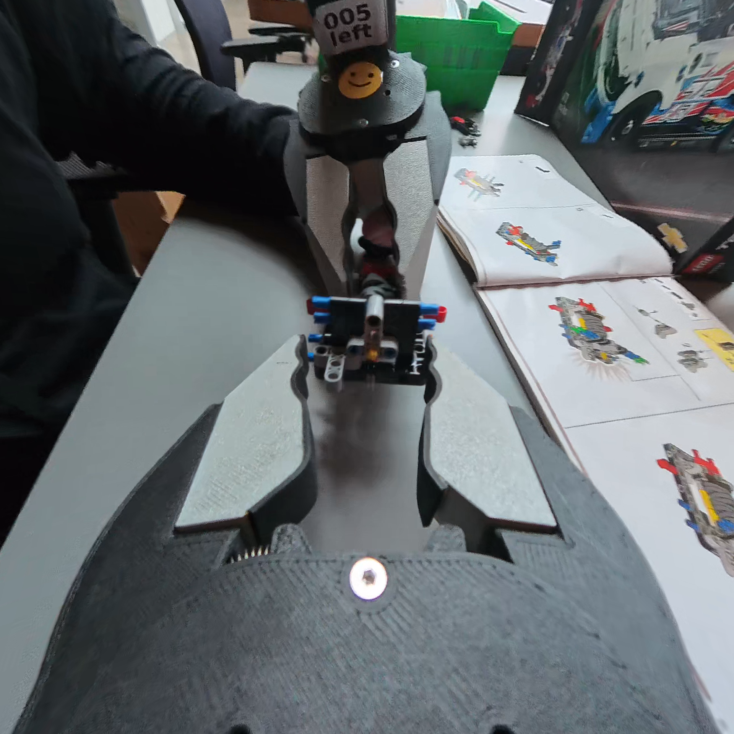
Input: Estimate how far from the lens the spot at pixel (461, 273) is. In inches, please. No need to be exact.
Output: It's 11 in away.
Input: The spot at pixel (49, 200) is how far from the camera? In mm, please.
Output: Estimated at 207 mm.
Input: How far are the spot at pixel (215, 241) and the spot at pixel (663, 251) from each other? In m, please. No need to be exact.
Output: Somewhere around 0.42 m.
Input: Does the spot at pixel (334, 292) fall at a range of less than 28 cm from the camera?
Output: yes
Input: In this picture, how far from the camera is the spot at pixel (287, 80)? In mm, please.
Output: Looks like 561 mm.
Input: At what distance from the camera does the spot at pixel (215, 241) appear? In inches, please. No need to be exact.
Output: The camera is 11 in from the spot at pixel (215, 241).
